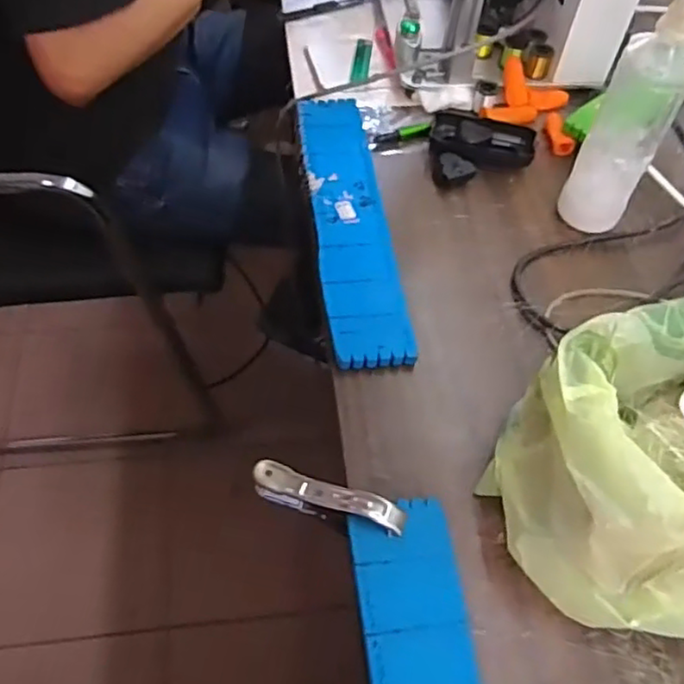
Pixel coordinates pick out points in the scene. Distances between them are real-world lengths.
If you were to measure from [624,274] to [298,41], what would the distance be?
48.8cm

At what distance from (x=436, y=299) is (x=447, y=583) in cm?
25.8

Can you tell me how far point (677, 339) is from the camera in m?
0.442

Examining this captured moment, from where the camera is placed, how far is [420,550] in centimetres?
45.7

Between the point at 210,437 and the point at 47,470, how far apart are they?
291mm

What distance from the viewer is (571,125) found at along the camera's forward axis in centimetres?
72.6

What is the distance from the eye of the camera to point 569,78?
0.771 meters

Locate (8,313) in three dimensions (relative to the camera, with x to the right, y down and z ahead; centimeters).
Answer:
(-62.1, -5.3, 123.5)

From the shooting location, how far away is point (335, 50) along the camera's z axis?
2.694ft

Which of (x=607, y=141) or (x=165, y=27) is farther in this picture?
(x=165, y=27)

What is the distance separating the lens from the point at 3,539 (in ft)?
3.595

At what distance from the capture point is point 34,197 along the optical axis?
932 millimetres

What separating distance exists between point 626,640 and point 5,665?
958 mm

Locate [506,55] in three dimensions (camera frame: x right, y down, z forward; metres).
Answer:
(0.191, -0.332, 0.775)

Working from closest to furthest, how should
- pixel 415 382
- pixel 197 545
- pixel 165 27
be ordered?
pixel 415 382 < pixel 165 27 < pixel 197 545

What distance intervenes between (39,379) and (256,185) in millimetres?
558

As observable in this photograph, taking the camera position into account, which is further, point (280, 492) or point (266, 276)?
point (266, 276)

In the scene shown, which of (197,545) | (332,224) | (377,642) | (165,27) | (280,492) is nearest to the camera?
(377,642)

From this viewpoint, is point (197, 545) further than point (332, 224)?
Yes

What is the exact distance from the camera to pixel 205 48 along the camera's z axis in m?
1.010

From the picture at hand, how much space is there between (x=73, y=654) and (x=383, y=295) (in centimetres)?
84.6

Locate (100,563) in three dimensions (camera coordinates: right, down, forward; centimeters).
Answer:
(-40.7, 37.3, 111.6)

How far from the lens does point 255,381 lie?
4.263 feet
